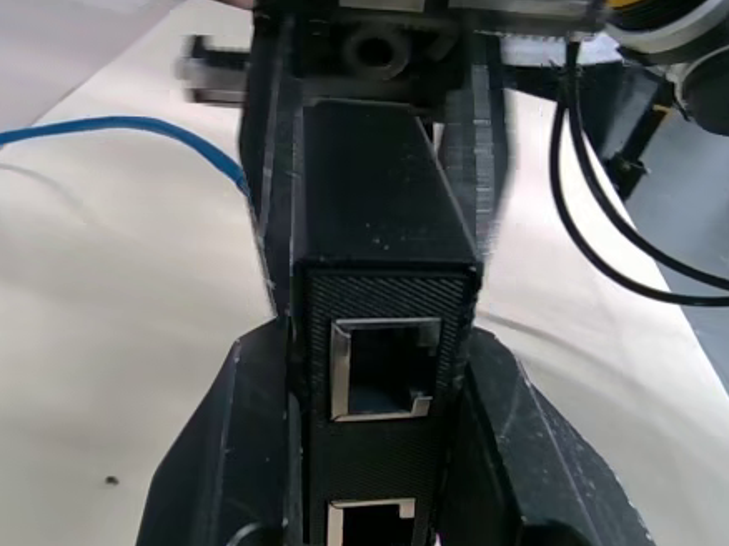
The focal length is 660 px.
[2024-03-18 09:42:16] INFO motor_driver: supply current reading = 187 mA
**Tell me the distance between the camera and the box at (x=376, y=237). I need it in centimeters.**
7 cm

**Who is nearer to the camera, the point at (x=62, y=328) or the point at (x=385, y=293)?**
The point at (x=385, y=293)

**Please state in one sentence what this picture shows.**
The picture shows a black block with metal-framed square openings held between the dark jaws of a gripper above a pale surface.

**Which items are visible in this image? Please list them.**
Gripper jaws, black block, blue cable, black cables, pale surface

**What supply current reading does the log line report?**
187 mA

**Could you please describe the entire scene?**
A dark gripper holds a black, box-like part whose front face has square openings edged in metal. A blue cable enters from the left, and black cables curve along the right. Beneath them lies a pale surface, with a grey area visible beyond its edge on the right.

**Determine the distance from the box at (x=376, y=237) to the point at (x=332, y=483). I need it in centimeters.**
3 cm

